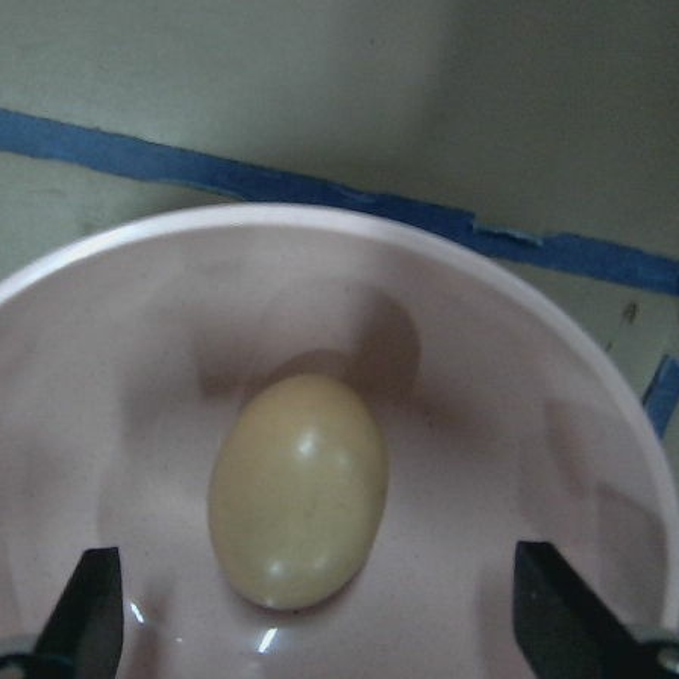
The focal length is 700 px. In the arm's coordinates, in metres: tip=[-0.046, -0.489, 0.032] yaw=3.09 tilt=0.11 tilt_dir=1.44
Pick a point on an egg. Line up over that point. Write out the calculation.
Egg: at (300, 478)
Spot straight below the gripper: (313, 569)
Error right in the picture ≈ -0.003 m
Error up in the picture ≈ 0.022 m
Picture right, in the arm's axes = (cos(yaw), sin(yaw)) = (cos(3.09), sin(3.09)) = (-0.999, 0.052)
Picture up, in the arm's axes = (-sin(yaw), cos(yaw)) = (-0.052, -0.999)
Move = error right * picture right + error up * picture up = -0.003 * (-0.999, 0.052) + 0.022 * (-0.052, -0.999) = (0.002, -0.022) m
Goal = tip + move = (-0.046, -0.489) + (0.002, -0.022) = (-0.044, -0.511) m
Length of the move = sqrt(0.002^2 + (-0.022)^2) = 0.022 m
Already lined up (within 0.02 m)? 0.022 >= 0.02, so no
